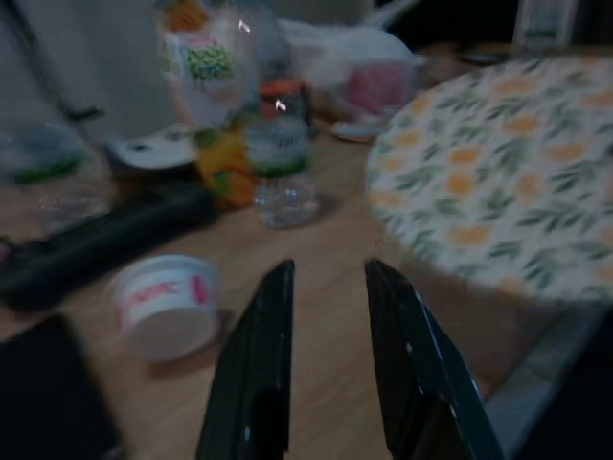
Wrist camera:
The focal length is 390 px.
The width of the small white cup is 64 millimetres.
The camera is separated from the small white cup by 221 millimetres.
